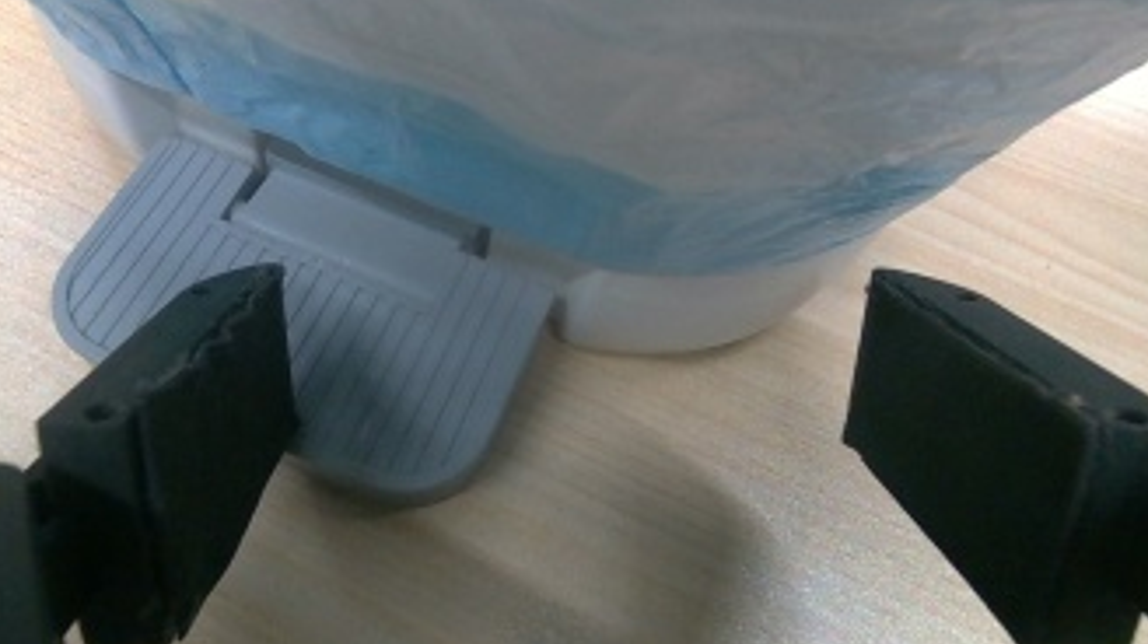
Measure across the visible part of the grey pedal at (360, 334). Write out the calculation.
Actual span ≈ 5.8 cm
Endpoints: (104, 215), (504, 401)
Span in pixels = √((504 - 104)² + (401 - 215)²) = 441 px
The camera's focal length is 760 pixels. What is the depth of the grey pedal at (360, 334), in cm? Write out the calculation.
Depth = focal length · actual span / span in pixels = 760 · 5.8 / 441 = 10.0 cm
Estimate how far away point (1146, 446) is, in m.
0.060
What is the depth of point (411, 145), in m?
0.080
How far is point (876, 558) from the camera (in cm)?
11.7
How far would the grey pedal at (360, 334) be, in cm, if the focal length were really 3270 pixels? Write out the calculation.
Depth = focal length · actual span / span in pixels = 3270 · 5.8 / 441 = 43.0 cm
